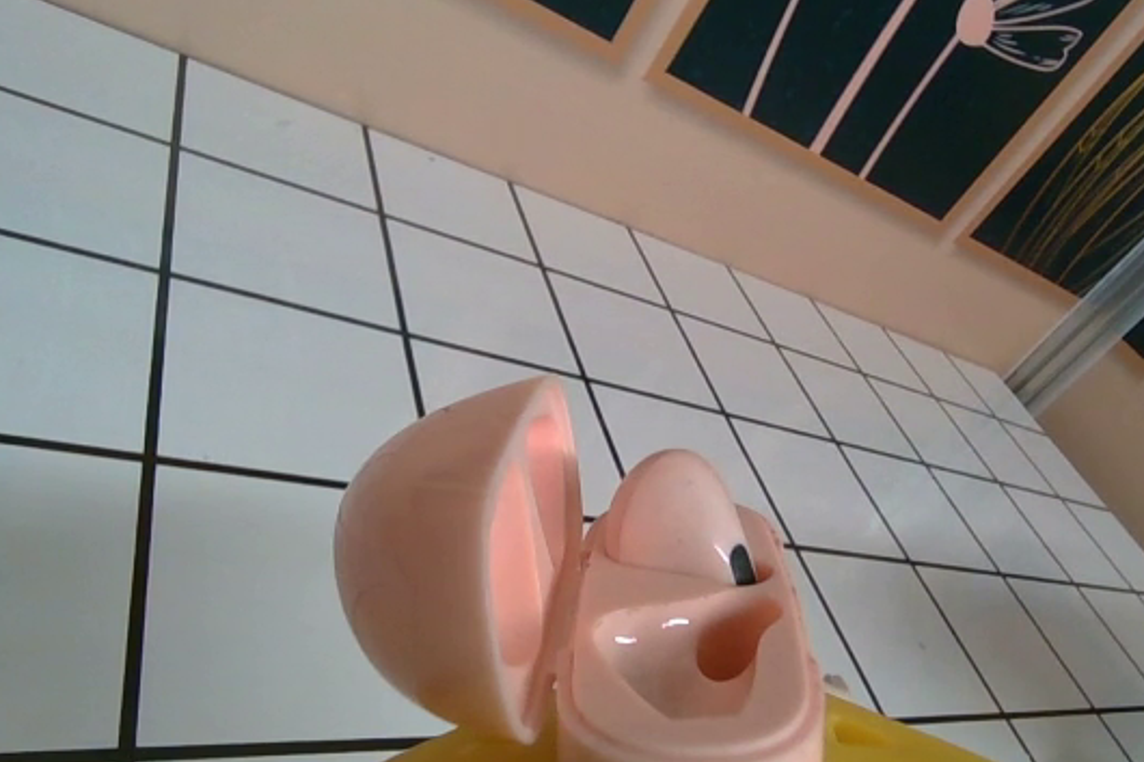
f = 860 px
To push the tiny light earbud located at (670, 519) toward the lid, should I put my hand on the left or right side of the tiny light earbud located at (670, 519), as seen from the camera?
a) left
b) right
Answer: b) right
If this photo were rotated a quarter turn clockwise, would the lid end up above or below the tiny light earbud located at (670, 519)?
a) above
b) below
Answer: a) above
